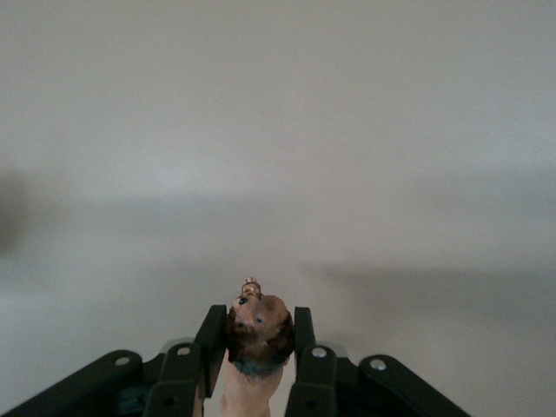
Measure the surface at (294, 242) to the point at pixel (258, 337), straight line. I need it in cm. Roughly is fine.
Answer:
13
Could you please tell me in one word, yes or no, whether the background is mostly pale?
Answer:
Yes
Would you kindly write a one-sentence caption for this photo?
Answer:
A black gripper holds a small brown and cream animal figurine in front of a plain, pale grey surface.
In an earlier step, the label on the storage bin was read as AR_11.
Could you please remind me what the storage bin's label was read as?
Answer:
AR_11
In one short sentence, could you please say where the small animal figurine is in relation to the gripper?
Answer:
The figurine is between the gripper's two black jaws.
